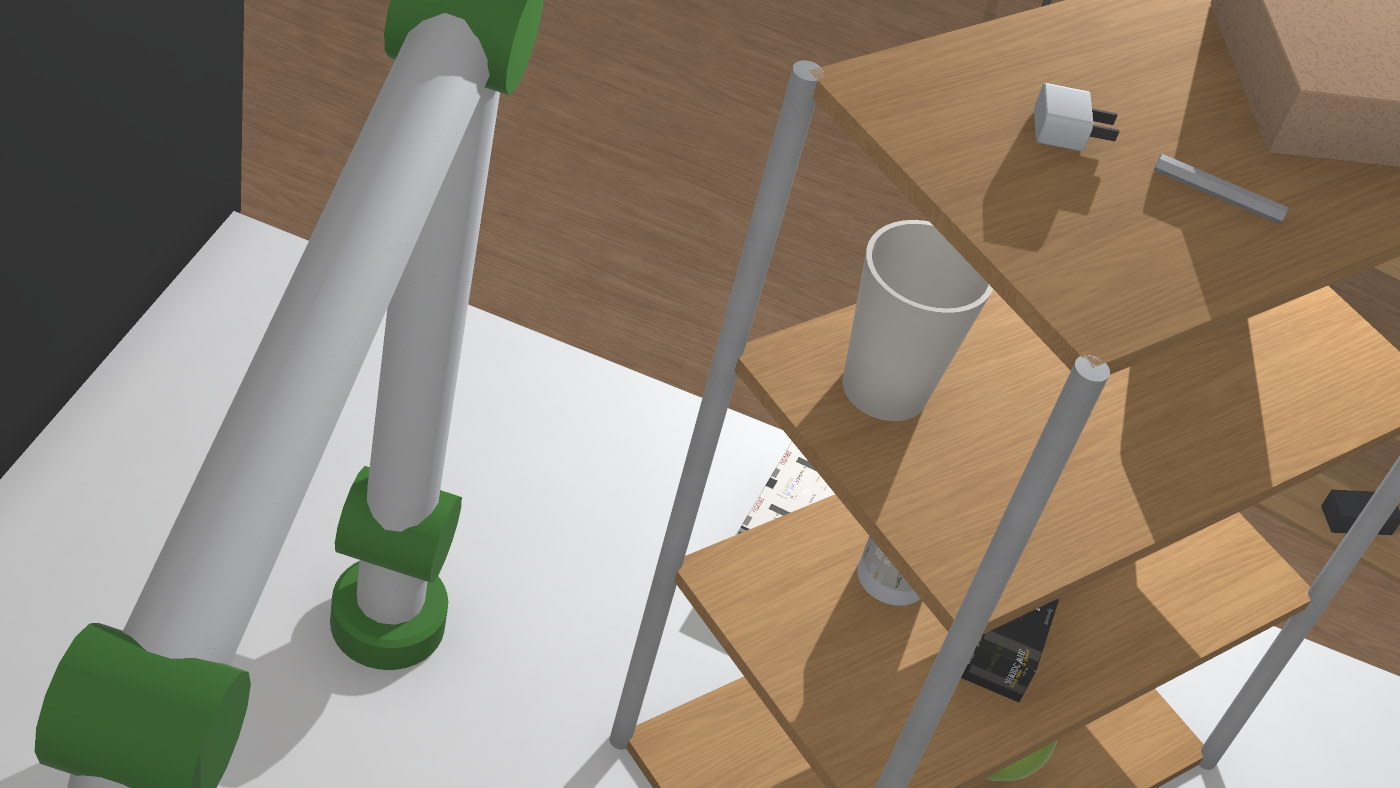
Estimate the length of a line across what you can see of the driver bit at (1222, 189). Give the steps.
Physical span ≈ 6.5 cm
Edges: (1157, 161), (1284, 216)
Span in pixels = √((1284 − 1157)² + (216 − 161)²) = 138 px
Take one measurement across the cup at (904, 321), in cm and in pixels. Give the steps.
Physical span ≈ 6.1 cm
Edges: (858, 294), (956, 352)
Span in pixels = √((956 − 858)² + (352 − 294)²) = 114 px
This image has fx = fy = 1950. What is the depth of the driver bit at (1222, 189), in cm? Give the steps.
Depth = focal length × physical span ÷ span in pixels = 1950 × 6.5 ÷ 138 = 91.8 cm
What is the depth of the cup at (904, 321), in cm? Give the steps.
Depth = focal length × physical span ÷ span in pixels = 1950 × 6.1 ÷ 114 = 104.3 cm
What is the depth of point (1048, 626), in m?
1.199
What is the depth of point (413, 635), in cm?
135.9
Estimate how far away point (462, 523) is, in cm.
147.8
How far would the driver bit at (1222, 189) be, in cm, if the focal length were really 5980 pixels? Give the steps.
Depth = focal length × physical span ÷ span in pixels = 5980 × 6.5 ÷ 138 = 281.7 cm
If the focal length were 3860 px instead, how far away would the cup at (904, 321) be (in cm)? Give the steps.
Depth = focal length × physical span ÷ span in pixels = 3860 × 6.1 ÷ 114 = 206.5 cm
